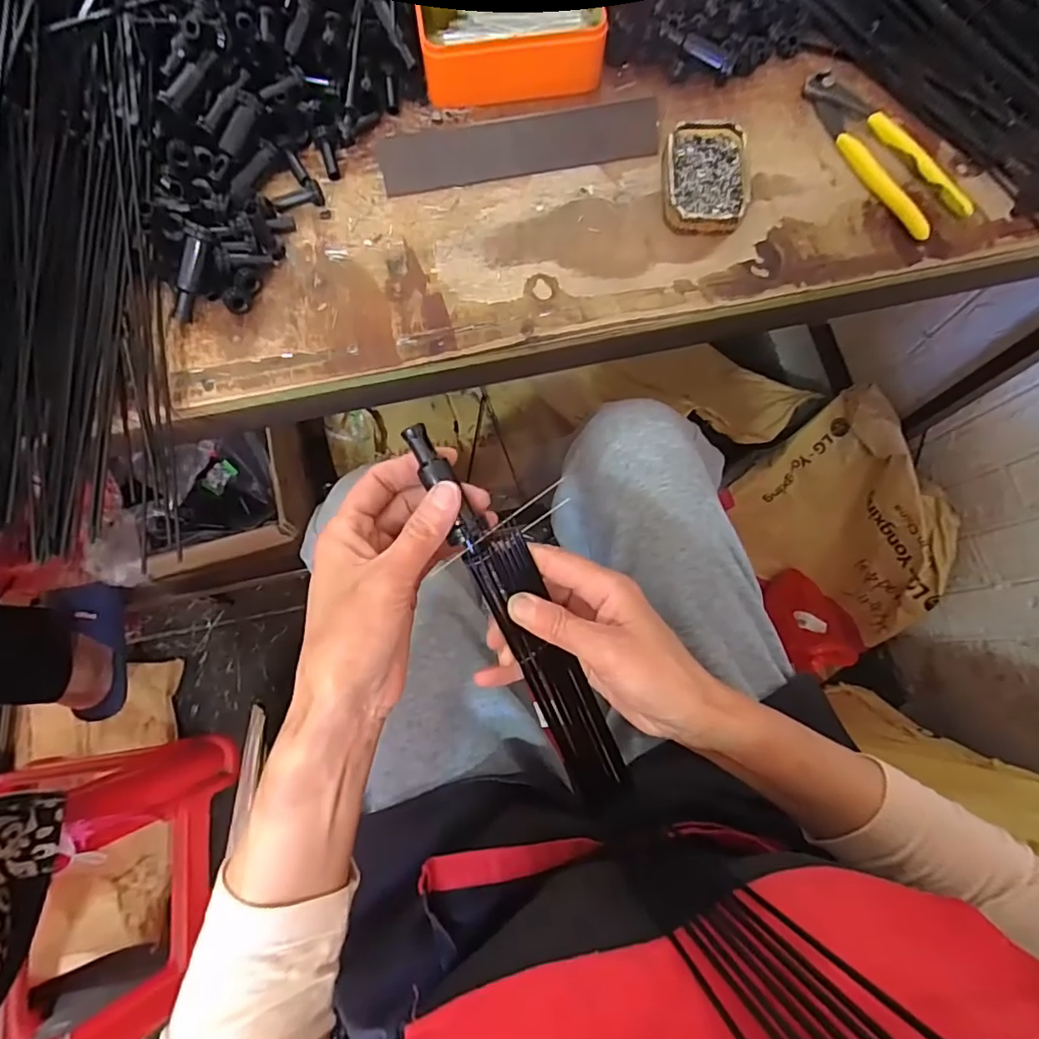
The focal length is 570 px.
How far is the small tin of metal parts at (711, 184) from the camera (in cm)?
44.0
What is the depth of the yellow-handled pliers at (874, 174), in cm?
44.8
